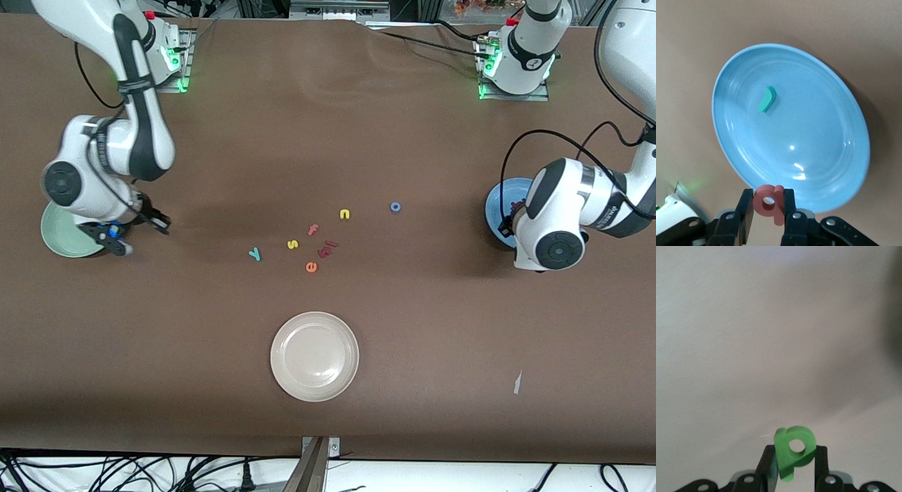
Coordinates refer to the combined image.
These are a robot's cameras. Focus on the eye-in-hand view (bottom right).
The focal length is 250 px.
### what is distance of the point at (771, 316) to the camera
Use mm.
Estimated at 190 mm.

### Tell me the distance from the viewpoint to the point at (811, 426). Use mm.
Around 220 mm.

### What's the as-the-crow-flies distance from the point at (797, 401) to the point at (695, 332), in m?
My estimate is 0.096 m.

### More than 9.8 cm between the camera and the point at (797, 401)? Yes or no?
Yes

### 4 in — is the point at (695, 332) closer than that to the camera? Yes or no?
No

